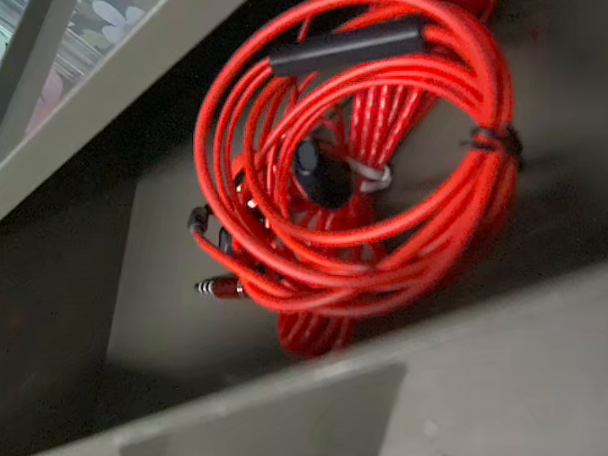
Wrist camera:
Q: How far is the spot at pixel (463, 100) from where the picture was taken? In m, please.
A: About 0.098 meters from the camera.
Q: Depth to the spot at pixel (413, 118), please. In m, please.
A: Roughly 0.119 meters.
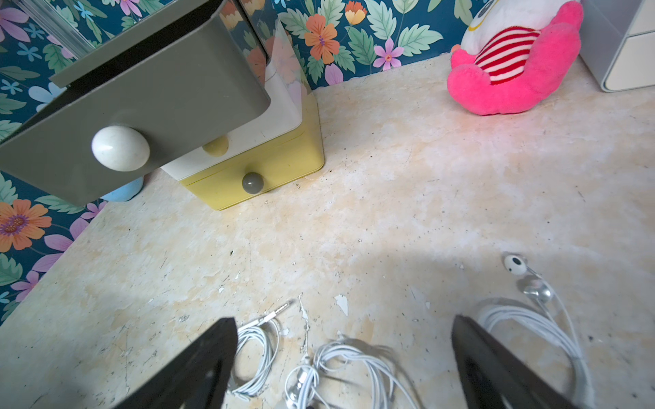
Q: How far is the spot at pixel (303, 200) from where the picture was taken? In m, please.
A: About 0.319 meters from the camera.
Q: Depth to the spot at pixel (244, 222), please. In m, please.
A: Roughly 0.339 meters.
